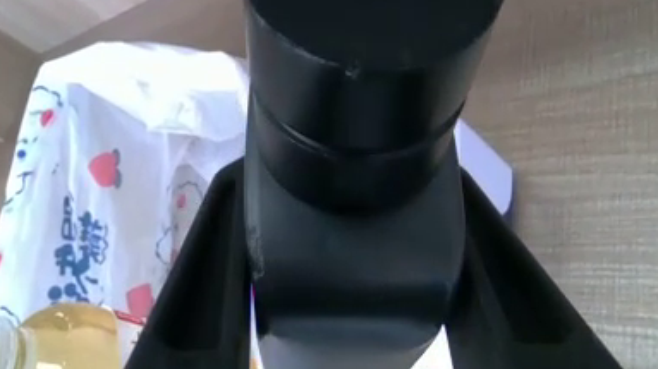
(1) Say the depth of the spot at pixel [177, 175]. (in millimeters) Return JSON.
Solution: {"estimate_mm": 451}
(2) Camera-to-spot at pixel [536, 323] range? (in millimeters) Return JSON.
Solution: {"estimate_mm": 89}
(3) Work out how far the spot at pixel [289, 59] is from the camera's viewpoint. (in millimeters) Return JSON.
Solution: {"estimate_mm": 65}
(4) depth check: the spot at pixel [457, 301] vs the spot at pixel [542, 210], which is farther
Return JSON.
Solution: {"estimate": "spot at pixel [542, 210]"}
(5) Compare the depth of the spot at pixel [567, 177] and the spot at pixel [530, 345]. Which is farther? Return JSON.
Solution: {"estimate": "spot at pixel [567, 177]"}
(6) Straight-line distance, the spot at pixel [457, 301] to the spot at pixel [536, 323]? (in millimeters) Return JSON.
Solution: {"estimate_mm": 17}
